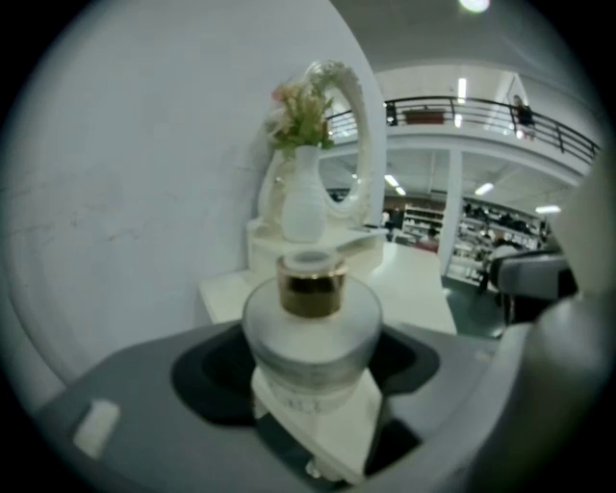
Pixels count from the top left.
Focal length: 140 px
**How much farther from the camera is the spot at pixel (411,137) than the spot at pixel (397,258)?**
1533 mm.

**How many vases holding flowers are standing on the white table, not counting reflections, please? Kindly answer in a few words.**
Just one vase

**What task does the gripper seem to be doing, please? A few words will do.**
Handling a frosted bottle

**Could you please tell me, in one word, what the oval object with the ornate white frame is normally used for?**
Reflection

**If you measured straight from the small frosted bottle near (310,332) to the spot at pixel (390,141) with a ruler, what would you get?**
3645 mm.

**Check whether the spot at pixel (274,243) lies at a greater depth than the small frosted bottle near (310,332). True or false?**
True.

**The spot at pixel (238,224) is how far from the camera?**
326 mm.

